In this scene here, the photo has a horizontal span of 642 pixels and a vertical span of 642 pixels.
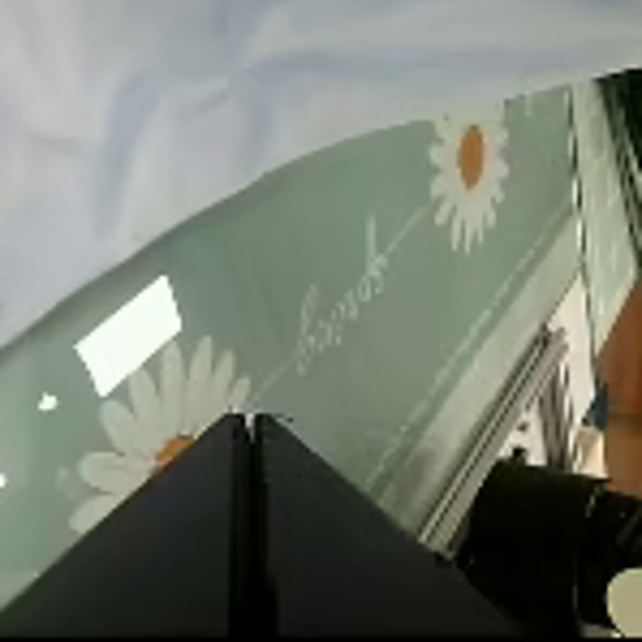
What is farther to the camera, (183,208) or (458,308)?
(458,308)

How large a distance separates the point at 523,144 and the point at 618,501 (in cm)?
24.5

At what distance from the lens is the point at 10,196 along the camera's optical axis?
327 mm

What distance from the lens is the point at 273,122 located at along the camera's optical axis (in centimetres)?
45.0

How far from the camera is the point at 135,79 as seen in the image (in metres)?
0.371

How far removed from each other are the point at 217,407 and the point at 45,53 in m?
0.169

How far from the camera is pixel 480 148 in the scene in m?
0.651

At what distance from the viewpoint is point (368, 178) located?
1.735 feet

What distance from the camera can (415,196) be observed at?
1.898 ft

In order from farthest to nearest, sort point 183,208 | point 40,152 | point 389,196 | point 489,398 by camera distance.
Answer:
point 489,398, point 389,196, point 183,208, point 40,152

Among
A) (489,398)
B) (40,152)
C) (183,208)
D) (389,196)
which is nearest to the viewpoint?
(40,152)

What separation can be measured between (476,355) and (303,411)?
8.24 inches

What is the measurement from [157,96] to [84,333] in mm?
93

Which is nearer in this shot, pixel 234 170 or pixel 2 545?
pixel 2 545

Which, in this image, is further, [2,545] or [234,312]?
[234,312]

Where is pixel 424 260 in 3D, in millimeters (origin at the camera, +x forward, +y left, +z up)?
(596, -59, 35)

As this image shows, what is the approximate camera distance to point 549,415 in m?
0.812

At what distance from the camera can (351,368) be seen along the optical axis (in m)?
0.534

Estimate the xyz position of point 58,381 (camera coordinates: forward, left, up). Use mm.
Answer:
(355, 91, -21)

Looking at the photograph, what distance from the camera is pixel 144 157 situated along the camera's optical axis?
1.247 feet

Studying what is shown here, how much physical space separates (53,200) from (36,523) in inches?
4.38

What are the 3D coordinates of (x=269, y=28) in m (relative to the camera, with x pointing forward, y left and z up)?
(0.431, 0.022, 0.123)

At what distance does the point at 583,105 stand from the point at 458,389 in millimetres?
297
